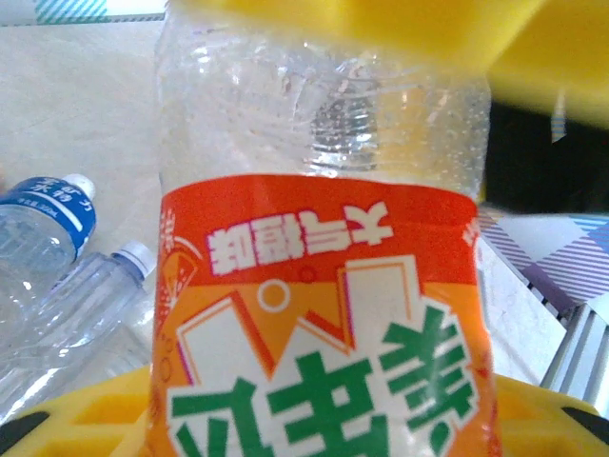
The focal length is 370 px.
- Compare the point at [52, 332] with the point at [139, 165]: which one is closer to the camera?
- the point at [52, 332]
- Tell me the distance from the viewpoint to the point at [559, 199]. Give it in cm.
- about 11.5cm
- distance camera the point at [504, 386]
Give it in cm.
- about 6.5cm
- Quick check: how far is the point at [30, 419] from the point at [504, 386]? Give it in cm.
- about 7.9cm
